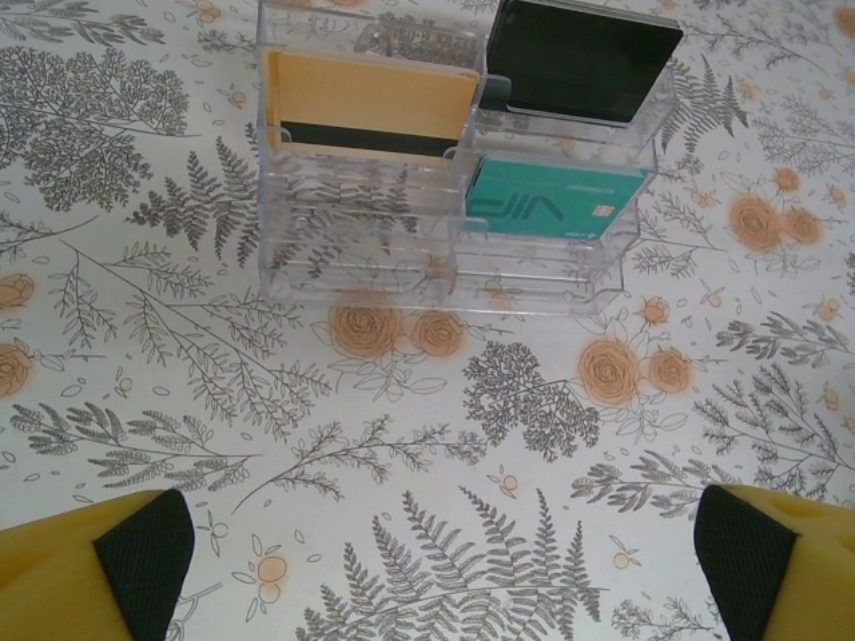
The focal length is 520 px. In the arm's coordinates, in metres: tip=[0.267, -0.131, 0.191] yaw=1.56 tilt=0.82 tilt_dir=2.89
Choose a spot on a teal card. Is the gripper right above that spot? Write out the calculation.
Teal card: pixel (524, 199)
Where the gripper would land: (352, 507)
Gap right in the picture ≈ 0.076 m
Gap up in the picture ≈ 0.149 m
Picture right, in the arm's axes = (cos(yaw), sin(yaw)) = (cos(1.56), sin(1.56)) = (0.011, 1.000)
Picture up, in the arm's axes = (-sin(yaw), cos(yaw)) = (-1.000, 0.011)
Move = gap right × picture right + gap up × picture up = 0.076 × (0.011, 1.000) + 0.149 × (-1.000, 0.011) = (-0.148, 0.078) m
Goal = tip + move = (0.267, -0.131) + (-0.148, 0.078) = (0.119, -0.053) m
Distance to move = √((-0.148)² + 0.078²) = 0.167 m
Lined up (within 0.02 m)? 0.167 ≥ 0.02, so no
